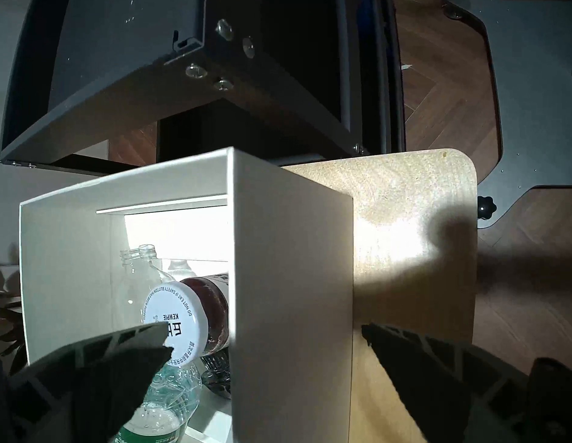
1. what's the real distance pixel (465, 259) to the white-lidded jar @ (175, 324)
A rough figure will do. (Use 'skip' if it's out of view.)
192 mm
